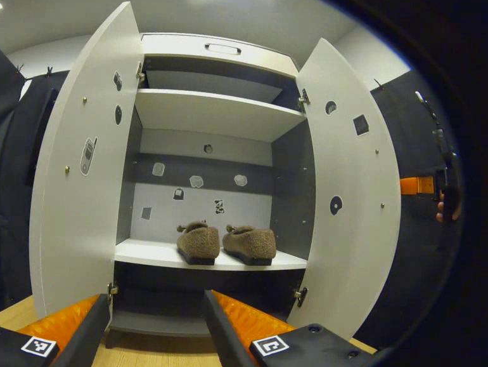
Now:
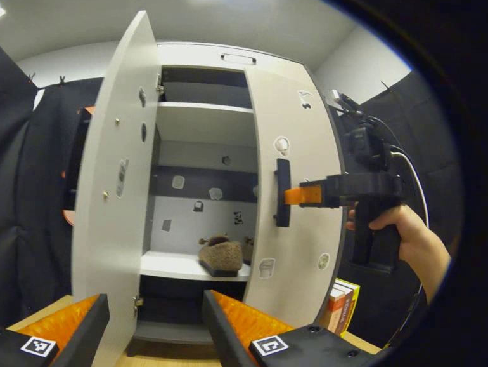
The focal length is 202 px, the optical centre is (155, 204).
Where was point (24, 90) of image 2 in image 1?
[11, 81]
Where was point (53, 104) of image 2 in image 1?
[39, 94]
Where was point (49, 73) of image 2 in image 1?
[37, 65]
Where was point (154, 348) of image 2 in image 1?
[132, 340]
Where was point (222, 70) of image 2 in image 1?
[206, 59]
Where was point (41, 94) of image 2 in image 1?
[28, 84]
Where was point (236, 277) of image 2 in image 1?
[213, 265]
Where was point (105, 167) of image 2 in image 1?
[68, 143]
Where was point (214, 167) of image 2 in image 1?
[195, 155]
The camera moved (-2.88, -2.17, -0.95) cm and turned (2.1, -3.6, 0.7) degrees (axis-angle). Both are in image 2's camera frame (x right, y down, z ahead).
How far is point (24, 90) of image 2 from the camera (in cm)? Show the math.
In image 1: (11, 81)
Lens distortion: too large to triangulate
Estimated depth: about 85.7 cm
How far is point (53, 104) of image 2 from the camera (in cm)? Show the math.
In image 1: (39, 94)
Lens distortion: too large to triangulate
Estimated depth: about 105.6 cm
